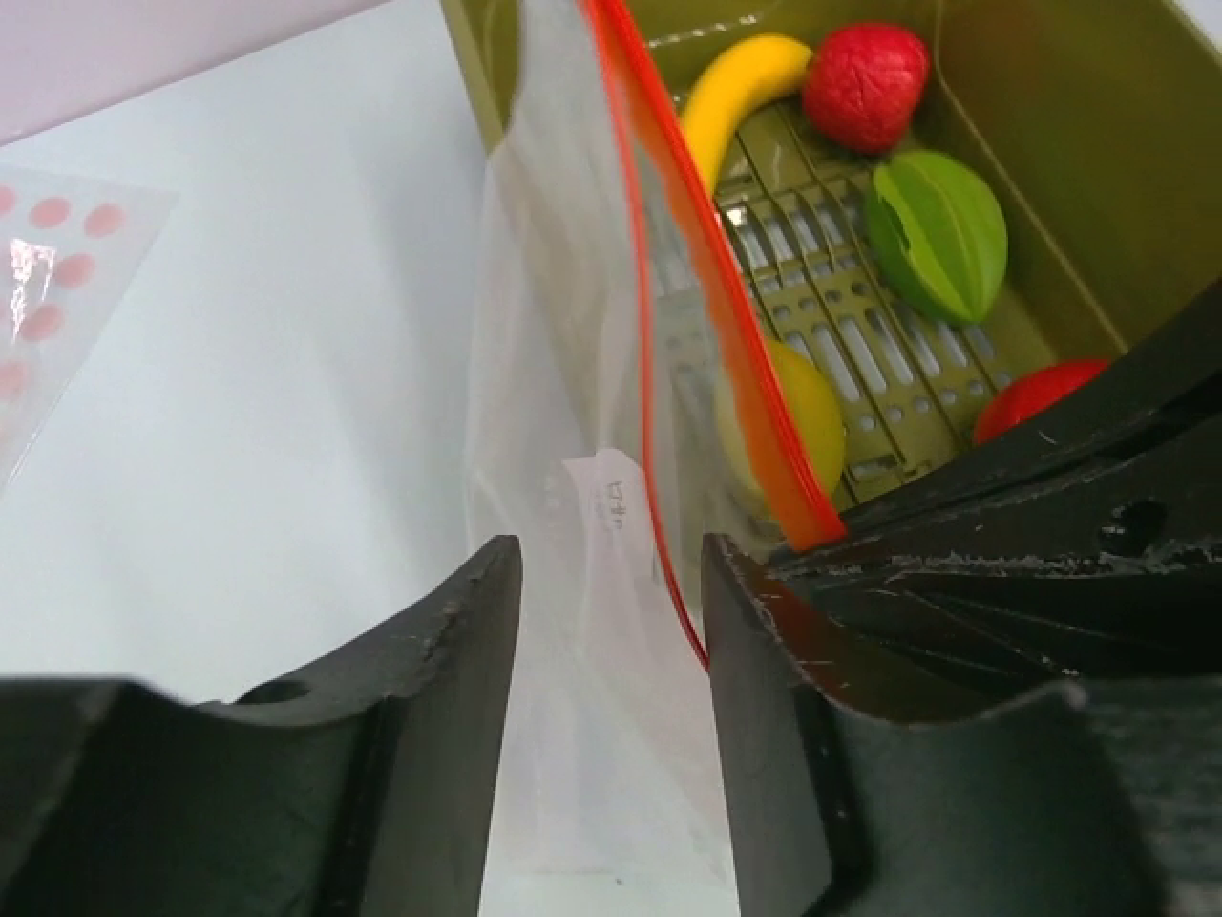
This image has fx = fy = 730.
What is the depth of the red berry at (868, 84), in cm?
41.4
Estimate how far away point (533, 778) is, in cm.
34.2
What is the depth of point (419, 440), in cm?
41.2
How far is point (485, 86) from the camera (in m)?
0.29
